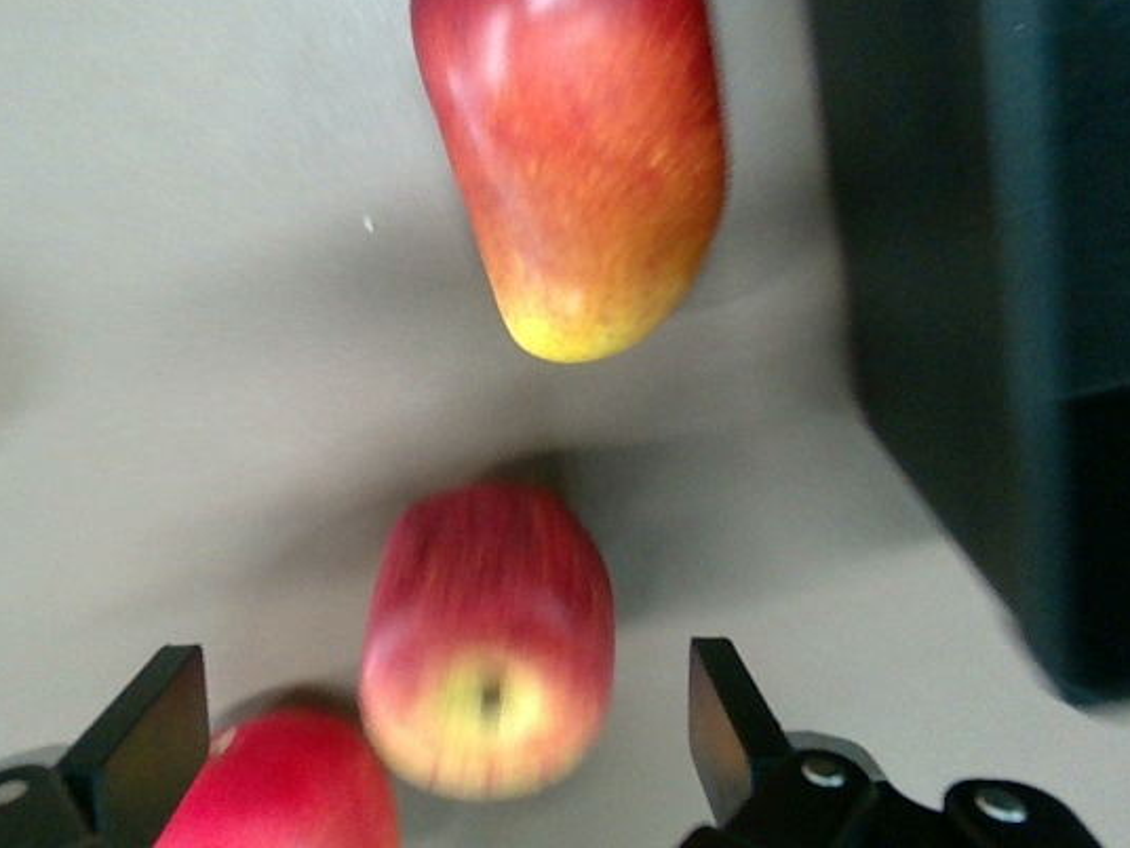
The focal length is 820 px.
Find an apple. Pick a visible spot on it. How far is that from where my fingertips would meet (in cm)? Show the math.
Where the fingertips would meet: pixel (452, 660), depth: about 16.4 cm
Apple: pixel (485, 684), depth: about 18.0 cm
Forward = object depth - fingertip depth = 18.0 - 16.4 = 1.6 cm
Right of the fingertips: about 0.6 cm
Down from the fingertips: about 1.1 cm
Distance = sqrt(forward^2 + right^2 + down^2) = sqrt(1.6^2 + 0.6^2 + 1.1^2) = 2.0 cm
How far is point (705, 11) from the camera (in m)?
0.163
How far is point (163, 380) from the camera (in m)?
0.233
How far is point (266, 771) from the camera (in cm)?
22.8
